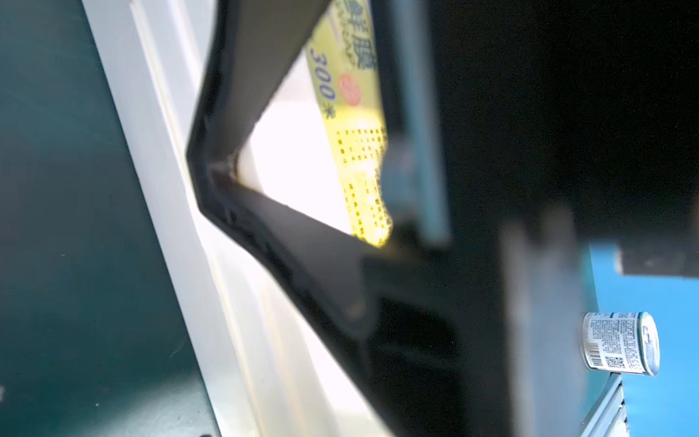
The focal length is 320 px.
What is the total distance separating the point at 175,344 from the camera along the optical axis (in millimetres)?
131

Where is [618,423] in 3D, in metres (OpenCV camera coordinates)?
(0.406, 0.290, 0.480)

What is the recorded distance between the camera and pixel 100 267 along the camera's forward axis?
0.390 ft

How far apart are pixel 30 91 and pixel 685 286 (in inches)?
26.31

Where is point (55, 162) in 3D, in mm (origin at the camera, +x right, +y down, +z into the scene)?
(-112, -20, 116)

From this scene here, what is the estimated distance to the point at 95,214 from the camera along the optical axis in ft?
0.396

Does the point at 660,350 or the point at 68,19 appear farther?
the point at 660,350

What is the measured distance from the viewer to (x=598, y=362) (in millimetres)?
407

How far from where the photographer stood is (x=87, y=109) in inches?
4.91

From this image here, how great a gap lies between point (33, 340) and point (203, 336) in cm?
5.7

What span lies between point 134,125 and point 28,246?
56mm

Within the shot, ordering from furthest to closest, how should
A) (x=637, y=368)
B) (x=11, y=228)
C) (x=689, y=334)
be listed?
1. (x=689, y=334)
2. (x=637, y=368)
3. (x=11, y=228)

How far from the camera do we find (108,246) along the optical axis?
0.122 metres

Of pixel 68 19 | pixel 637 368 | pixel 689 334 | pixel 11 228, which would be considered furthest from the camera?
pixel 689 334

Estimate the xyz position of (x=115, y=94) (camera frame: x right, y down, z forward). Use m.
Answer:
(-0.096, -0.047, 0.128)

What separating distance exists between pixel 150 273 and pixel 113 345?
29 millimetres

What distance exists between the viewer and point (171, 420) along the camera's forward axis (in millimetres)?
126

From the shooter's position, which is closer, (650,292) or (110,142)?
(110,142)

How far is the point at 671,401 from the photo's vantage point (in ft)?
1.546

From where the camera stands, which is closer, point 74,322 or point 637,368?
point 74,322

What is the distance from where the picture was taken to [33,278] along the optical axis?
0.106 metres

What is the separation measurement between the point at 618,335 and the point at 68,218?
53.4 cm

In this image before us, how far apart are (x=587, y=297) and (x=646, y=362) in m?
0.114
